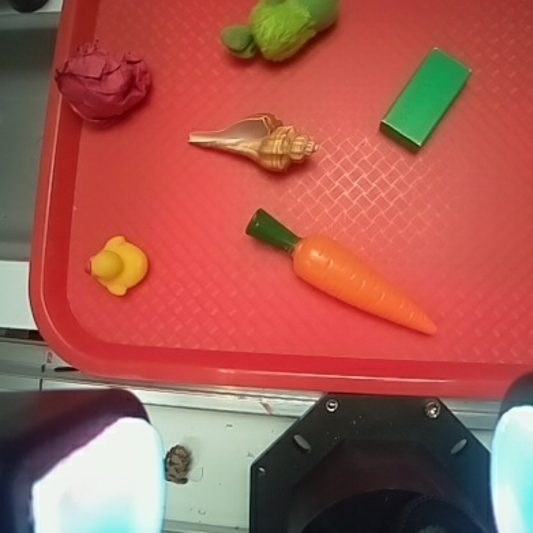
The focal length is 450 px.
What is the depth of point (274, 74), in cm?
29.9
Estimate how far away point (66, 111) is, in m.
0.293
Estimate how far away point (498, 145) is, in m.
0.285
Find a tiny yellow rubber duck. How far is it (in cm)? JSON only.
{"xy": [117, 265], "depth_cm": 27.2}
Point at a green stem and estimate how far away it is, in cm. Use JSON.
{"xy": [270, 231], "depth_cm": 26.4}
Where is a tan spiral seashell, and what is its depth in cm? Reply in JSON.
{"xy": [259, 141], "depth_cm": 27.0}
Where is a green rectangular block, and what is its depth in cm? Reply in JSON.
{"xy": [427, 97], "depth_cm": 27.8}
